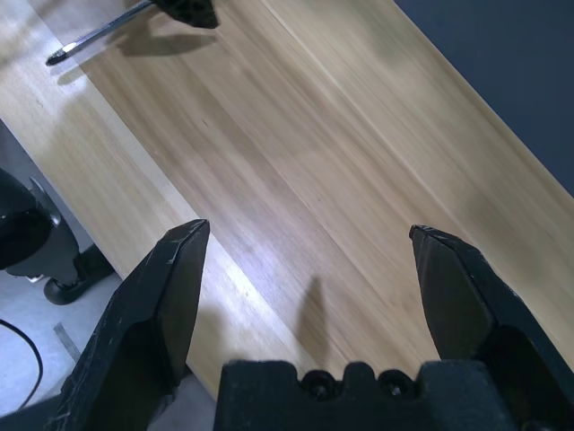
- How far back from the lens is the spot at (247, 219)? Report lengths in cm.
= 21.7
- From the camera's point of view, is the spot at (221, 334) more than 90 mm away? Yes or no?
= yes
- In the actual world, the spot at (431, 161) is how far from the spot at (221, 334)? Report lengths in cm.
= 18.4
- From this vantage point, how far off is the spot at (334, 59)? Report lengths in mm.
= 265
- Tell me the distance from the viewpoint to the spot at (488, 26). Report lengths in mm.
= 250
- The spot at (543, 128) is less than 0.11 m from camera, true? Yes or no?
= no
